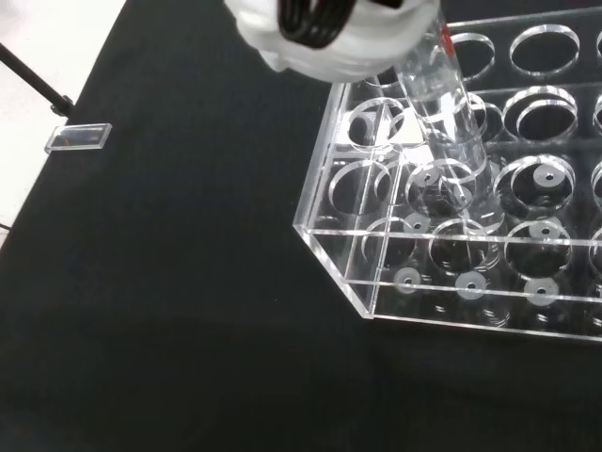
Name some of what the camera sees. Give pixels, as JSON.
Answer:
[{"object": "small clear tag", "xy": [79, 137]}, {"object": "rack", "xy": [376, 282]}, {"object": "clear test tube", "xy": [442, 122]}]

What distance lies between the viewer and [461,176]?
7.58 inches

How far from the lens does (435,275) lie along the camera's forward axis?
0.739ft

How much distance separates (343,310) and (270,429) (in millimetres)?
54

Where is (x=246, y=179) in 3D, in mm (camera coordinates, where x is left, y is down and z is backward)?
(29, -24, -290)

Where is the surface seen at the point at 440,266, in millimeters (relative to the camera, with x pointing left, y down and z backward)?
(-54, 16, -227)

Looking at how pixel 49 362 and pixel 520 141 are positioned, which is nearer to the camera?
pixel 520 141

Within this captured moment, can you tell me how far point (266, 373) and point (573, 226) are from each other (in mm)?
130

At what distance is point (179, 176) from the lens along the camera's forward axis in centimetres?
30.8

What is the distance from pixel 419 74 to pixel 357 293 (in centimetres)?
9.2

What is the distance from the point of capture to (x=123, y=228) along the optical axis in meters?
0.304

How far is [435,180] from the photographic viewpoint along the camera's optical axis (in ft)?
0.805

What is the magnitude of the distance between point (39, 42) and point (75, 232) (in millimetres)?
1975

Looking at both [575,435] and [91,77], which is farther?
[91,77]

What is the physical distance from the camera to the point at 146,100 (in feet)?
1.154

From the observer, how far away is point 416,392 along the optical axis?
0.208 m

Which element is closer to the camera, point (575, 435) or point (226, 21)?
point (575, 435)

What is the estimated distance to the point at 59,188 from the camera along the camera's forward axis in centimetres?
34.0
